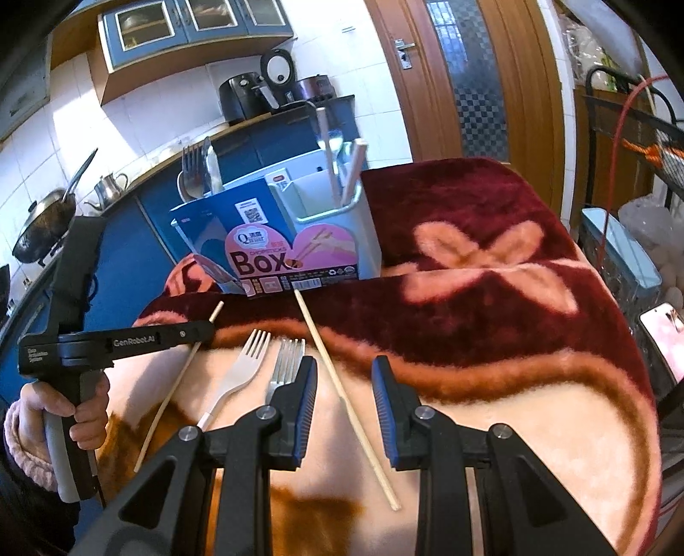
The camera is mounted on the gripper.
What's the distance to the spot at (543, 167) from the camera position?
91.3cm
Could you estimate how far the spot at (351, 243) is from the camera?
20.7cm
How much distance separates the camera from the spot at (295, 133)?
96.3cm
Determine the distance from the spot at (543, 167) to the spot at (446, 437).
147.0cm
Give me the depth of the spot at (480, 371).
13.4cm
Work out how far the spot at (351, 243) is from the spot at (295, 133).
102.9cm
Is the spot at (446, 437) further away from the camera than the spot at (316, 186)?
No
